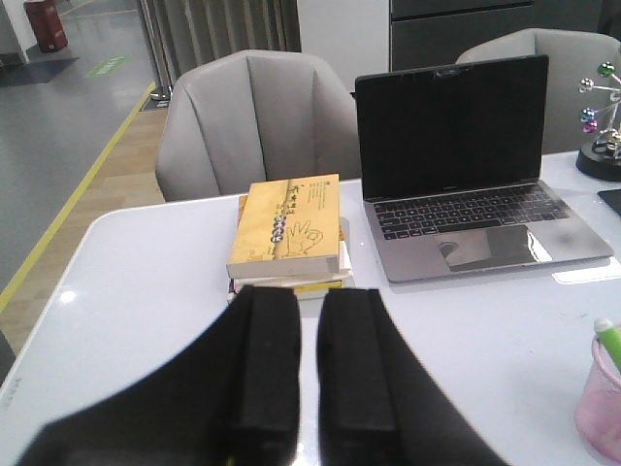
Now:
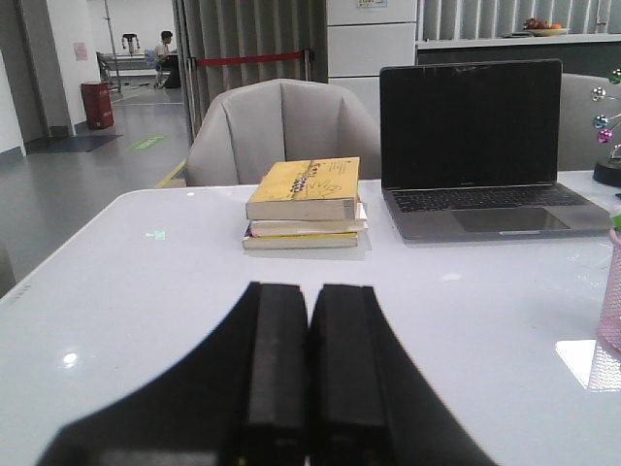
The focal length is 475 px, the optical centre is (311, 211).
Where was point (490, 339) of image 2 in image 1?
hidden
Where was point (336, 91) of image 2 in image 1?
[307, 63]
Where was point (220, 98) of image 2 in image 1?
[184, 82]
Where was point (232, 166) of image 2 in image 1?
[205, 158]
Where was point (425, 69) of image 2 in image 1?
[403, 75]
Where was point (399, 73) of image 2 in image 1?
[376, 80]
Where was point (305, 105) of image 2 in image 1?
[275, 81]
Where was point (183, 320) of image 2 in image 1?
hidden
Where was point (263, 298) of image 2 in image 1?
on the gripper
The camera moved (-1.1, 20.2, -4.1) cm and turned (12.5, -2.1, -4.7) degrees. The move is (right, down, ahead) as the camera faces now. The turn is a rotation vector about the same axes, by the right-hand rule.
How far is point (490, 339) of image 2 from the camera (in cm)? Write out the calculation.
In image 1: hidden, so can't triangulate
Estimated depth ≈ 43.2 cm
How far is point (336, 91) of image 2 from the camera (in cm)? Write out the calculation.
In image 1: (307, 63)
Lens distortion: small
Corrected for the turn = (307, 63) rotated by (-12.5, 2.1, 4.7) degrees = (332, 172)
Parallax in y = 172 - 91 = 81 px
Pixels from centre = 172 - 211 = -39 px
Depth = (focal length × move down - pixels from centre × move ahead) / parallax = (475 × 20.2 - (-39) × (-4.1)) / 81 = (9595 - 159.9) / 81 = 9435.1 / 81 = 116.5 cm
